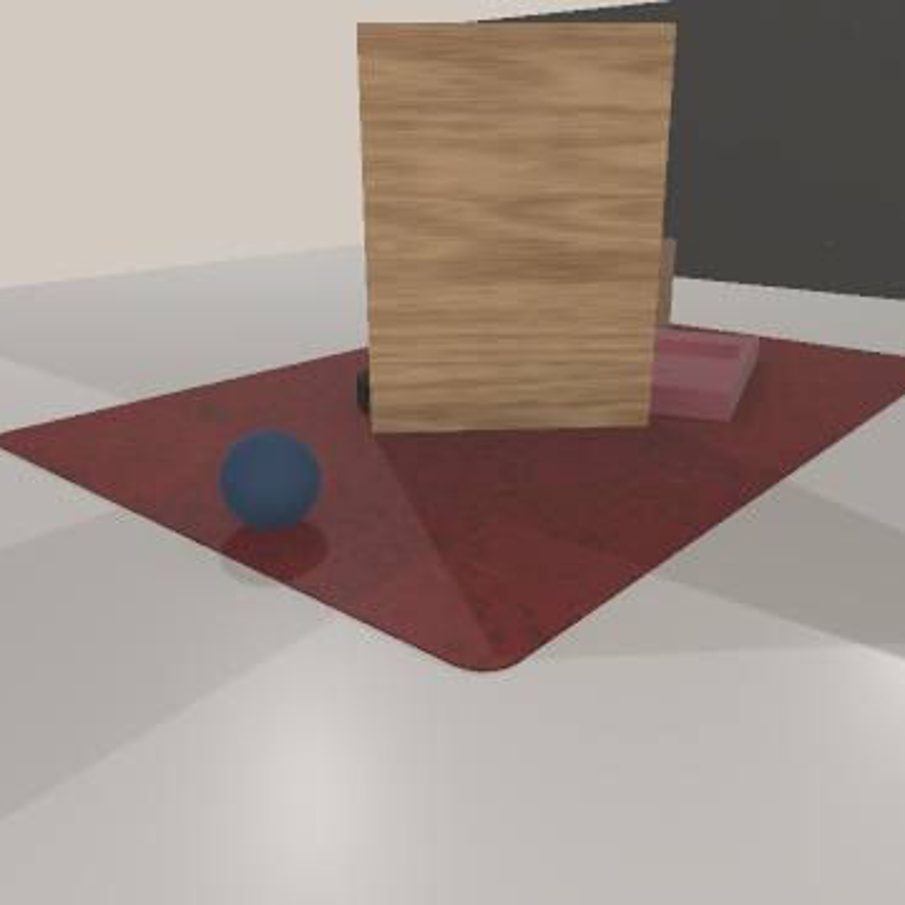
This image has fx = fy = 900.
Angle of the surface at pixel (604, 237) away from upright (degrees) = 0
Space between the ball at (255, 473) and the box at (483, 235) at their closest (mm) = 109
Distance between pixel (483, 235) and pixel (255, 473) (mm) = 195
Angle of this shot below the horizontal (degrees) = 19
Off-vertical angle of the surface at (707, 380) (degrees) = 88
